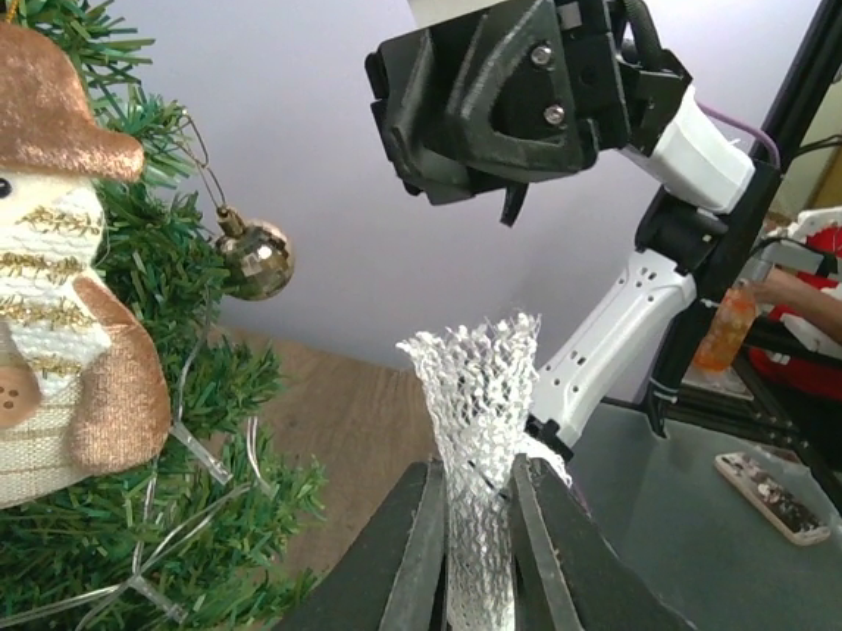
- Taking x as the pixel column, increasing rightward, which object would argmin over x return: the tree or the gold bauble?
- The tree
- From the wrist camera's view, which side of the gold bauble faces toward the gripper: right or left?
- Right
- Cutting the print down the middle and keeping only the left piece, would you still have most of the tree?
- Yes
